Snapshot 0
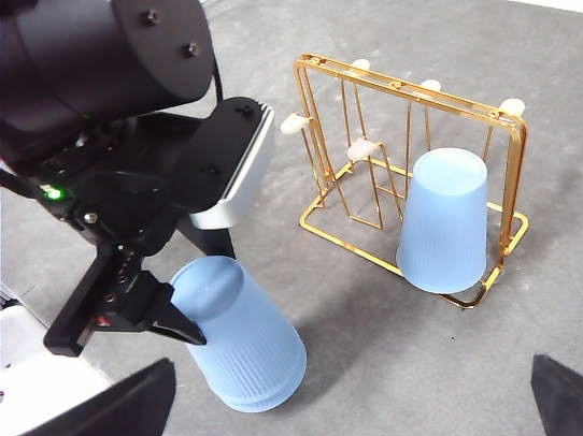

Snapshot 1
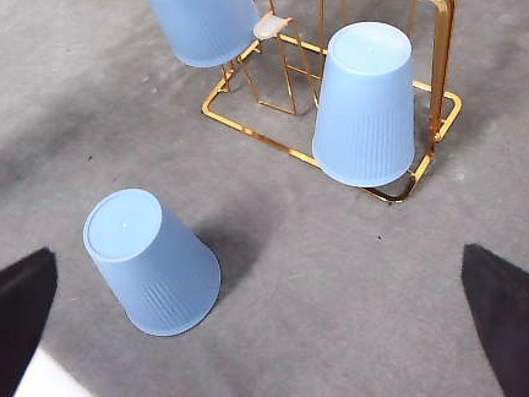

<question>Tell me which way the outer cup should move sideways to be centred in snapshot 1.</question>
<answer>right</answer>
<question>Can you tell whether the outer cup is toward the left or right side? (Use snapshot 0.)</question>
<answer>right</answer>
